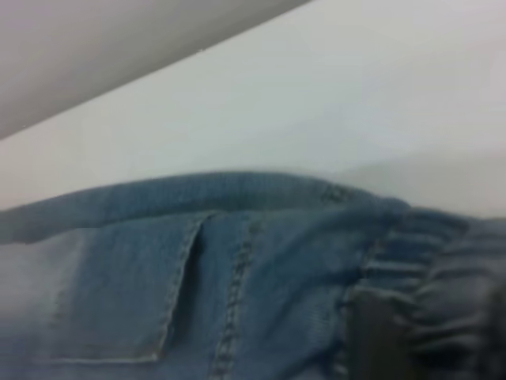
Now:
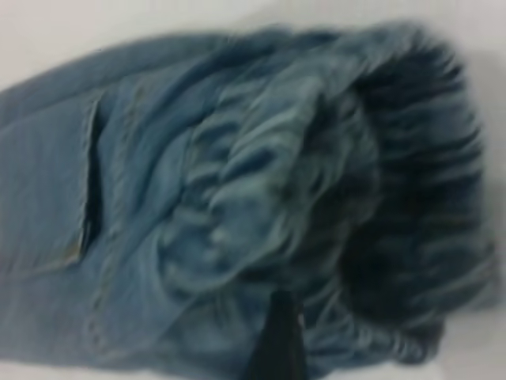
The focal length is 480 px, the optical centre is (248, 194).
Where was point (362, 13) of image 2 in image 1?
[458, 190]
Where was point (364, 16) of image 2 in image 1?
[459, 192]
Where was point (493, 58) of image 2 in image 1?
out of view
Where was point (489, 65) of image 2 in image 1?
out of view
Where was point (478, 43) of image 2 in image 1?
out of view
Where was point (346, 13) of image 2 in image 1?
[443, 186]
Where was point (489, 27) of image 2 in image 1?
out of view
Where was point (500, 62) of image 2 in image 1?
out of view
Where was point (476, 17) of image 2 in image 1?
out of view
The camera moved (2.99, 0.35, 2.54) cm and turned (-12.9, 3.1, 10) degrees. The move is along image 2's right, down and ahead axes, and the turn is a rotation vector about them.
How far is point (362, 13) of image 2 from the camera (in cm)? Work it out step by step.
In image 1: (458, 190)
Lens distortion: small
Without the rotation = (458, 190) rotated by (12.9, -3.1, -10) degrees = (421, 46)
Disparity in x = 421 - 362 = 59 px
Pixels from centre = 421 - 248 = 173 px
Depth = (focal length · move right - pixels from centre · move ahead) / disparity = (480 · 2.99 - 173 · 2.54) / 59 = (1435.2 - 439.42) / 59 = 995.78 / 59 = 16.9 cm
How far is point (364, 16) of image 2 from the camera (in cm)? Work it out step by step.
In image 1: (459, 192)
Lens distortion: small
Without the rotation = (459, 192) rotated by (12.9, -3.1, -10) degrees = (422, 48)
Disparity in x = 422 - 364 = 58 px
Pixels from centre = 422 - 248 = 174 px
Depth = (focal length · move right - pixels from centre · move ahead) / disparity = (480 · 2.99 - 174 · 2.54) / 58 = (1435.2 - 441.96) / 58 = 993.24 / 58 = 17.1 cm
